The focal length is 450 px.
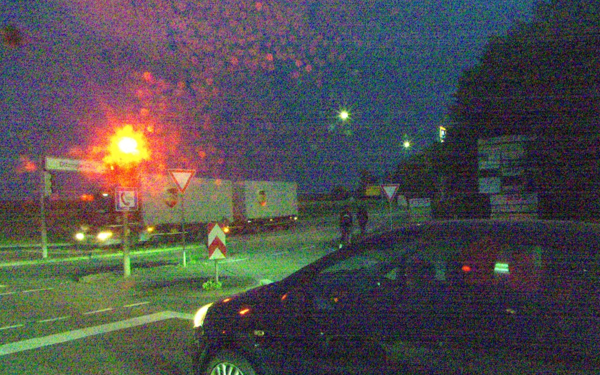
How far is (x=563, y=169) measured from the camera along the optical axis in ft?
62.6

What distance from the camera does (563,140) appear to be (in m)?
19.2

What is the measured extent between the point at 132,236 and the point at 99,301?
17990mm

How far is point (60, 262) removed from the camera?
17084 mm

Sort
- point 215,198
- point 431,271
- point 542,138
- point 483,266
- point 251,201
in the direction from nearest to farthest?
point 483,266, point 431,271, point 542,138, point 215,198, point 251,201

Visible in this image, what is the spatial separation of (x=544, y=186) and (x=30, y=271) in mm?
23159

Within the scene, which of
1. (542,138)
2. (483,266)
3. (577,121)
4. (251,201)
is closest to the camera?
(483,266)

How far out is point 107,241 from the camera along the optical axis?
982 inches

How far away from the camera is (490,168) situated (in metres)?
24.3

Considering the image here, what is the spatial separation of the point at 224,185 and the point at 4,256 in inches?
554

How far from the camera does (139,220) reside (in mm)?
26277

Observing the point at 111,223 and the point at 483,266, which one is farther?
the point at 111,223

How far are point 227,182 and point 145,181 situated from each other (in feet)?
22.1

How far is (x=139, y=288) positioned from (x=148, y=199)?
17307 millimetres

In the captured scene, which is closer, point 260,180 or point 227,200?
point 227,200

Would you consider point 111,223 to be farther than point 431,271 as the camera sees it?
Yes

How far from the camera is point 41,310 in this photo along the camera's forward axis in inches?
316

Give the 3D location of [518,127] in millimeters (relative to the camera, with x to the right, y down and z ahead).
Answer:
(12264, -3256, 24237)

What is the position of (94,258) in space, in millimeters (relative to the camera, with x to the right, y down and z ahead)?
(-7854, 2665, 18322)

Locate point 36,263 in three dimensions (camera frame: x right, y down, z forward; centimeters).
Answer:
(-916, 262, 1687)

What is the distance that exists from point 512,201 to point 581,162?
3860 mm

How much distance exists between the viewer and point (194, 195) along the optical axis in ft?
97.7

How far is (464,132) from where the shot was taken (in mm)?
25232
